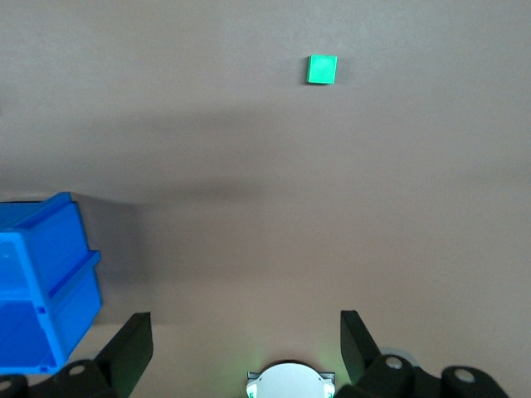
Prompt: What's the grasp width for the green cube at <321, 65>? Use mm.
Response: 37 millimetres

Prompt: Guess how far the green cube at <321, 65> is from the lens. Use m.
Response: 0.432 metres

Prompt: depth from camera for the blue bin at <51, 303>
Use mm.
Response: 456 millimetres

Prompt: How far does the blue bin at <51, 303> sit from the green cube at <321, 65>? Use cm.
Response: 50.6 centimetres

